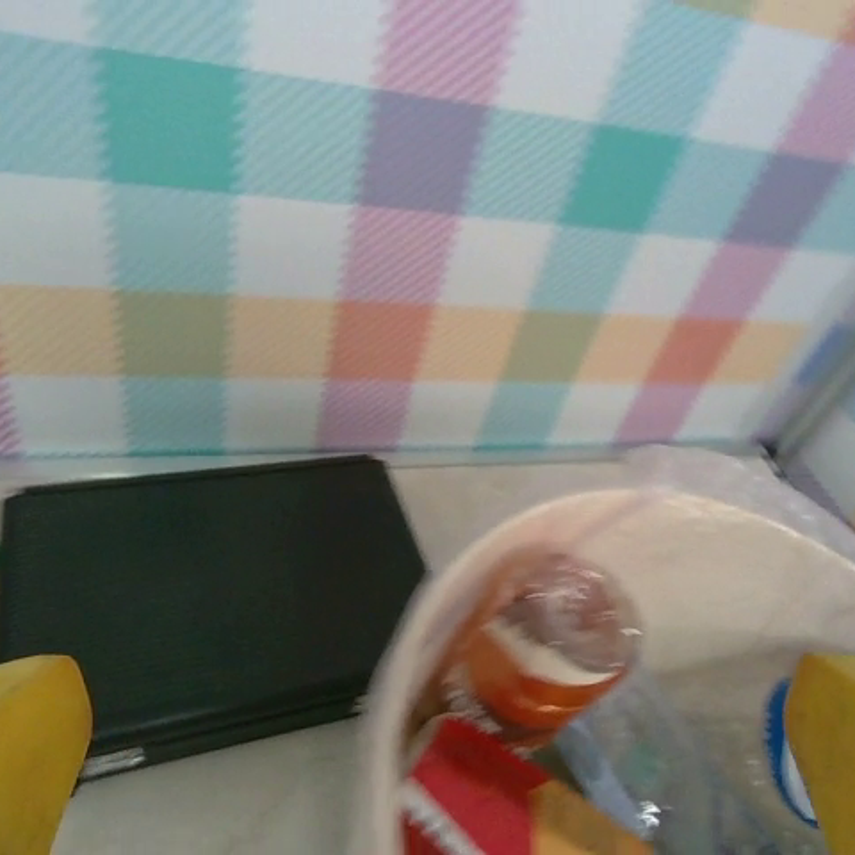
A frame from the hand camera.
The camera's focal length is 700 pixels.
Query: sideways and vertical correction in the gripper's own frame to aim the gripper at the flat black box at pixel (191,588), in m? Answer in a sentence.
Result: Aligning the claw with the flat black box at pixel (191,588) in the end effector's frame takes 0.163 m to the left and 0.235 m down.
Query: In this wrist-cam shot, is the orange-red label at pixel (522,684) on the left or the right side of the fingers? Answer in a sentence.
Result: To grasp the orange-red label at pixel (522,684), the jaws have to slide right.
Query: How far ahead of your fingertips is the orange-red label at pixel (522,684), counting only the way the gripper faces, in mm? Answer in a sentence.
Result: The approach depth from the fingertips to the orange-red label at pixel (522,684) is about 128 mm.
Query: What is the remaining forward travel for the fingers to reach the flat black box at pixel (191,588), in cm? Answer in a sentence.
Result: Along the gripper's pointing direction, the flat black box at pixel (191,588) lies ahead of the fingertips by 31.4 cm.
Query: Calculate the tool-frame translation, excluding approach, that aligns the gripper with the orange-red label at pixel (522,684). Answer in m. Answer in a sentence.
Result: To line the gripper up with the orange-red label at pixel (522,684) in its own frame, it should move 0.035 m to the right and 0.131 m down.
